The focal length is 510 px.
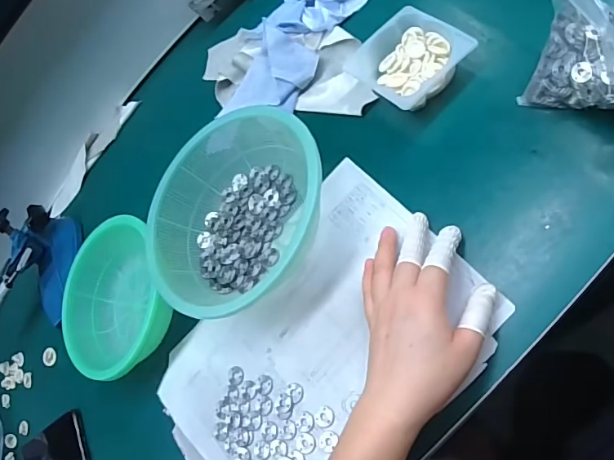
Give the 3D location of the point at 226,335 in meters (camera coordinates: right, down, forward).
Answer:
(-0.078, 0.096, 0.462)

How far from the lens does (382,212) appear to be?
418 millimetres

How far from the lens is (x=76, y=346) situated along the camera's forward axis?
50.1 cm

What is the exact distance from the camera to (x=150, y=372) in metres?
0.494

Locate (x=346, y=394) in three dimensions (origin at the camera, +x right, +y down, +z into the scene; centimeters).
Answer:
(2.8, 12.8, 38.1)

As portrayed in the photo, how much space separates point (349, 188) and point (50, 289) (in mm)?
435

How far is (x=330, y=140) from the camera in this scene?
1.565ft

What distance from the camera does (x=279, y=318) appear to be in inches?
17.15

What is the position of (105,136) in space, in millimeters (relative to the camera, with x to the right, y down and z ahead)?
(-297, -136, 682)

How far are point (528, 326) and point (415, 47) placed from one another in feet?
0.899

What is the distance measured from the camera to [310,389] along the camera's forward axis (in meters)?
0.399

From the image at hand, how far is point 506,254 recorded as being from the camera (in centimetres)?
35.8

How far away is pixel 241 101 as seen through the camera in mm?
549

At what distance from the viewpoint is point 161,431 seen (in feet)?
1.529
